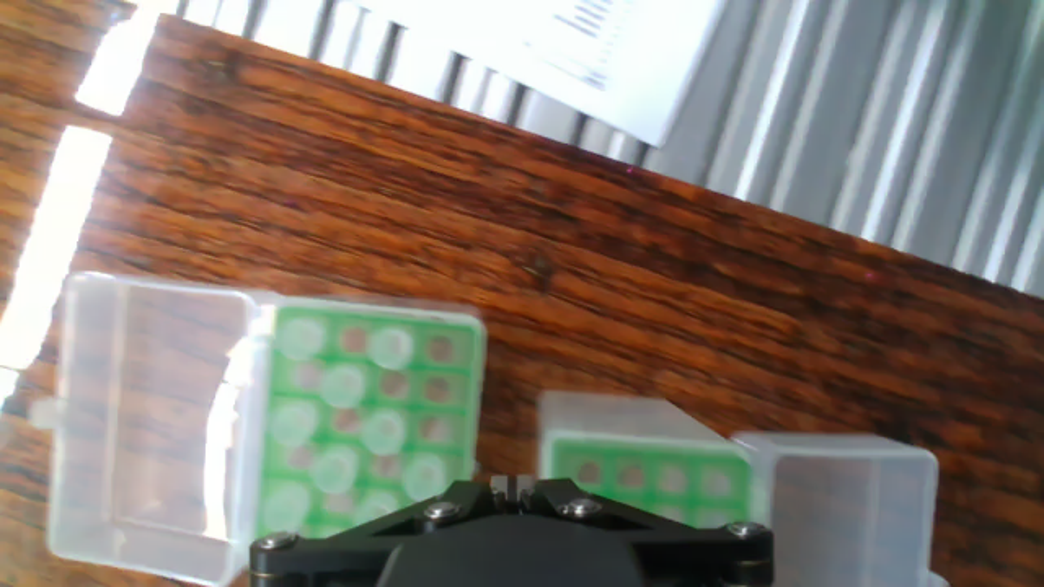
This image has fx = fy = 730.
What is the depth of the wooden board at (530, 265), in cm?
43.5
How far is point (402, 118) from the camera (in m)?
0.44
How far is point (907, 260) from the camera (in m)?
0.44
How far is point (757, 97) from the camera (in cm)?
43.5
